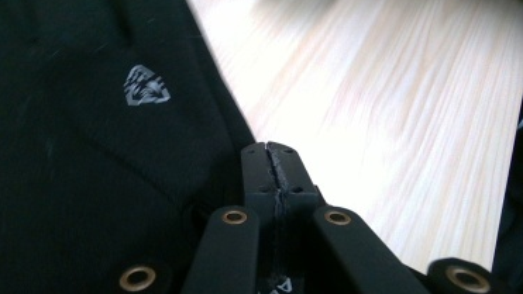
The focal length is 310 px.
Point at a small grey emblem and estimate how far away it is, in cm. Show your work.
Pixel: (147, 86)
Endpoints: (124, 87), (162, 82)
Size in pixels = √((162 − 124)² + (87 − 82)²) = 38 px
Actual size ≈ 1.3 cm
Depth = focal length × actual size ÷ size in pixels = 310 × 1.3 ÷ 38 = 10.6 cm
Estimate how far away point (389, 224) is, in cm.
13.8
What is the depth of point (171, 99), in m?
0.108
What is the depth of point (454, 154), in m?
0.161
